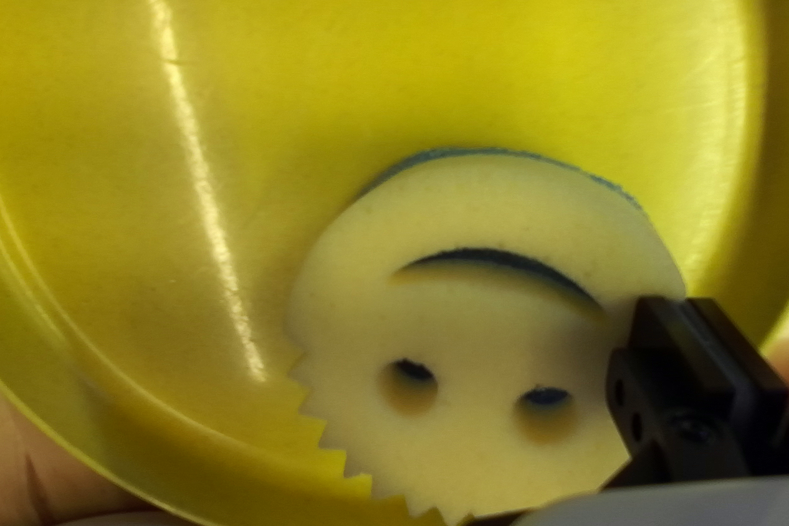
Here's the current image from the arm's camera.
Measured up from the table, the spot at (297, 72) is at 0 inches.
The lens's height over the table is 8 inches.
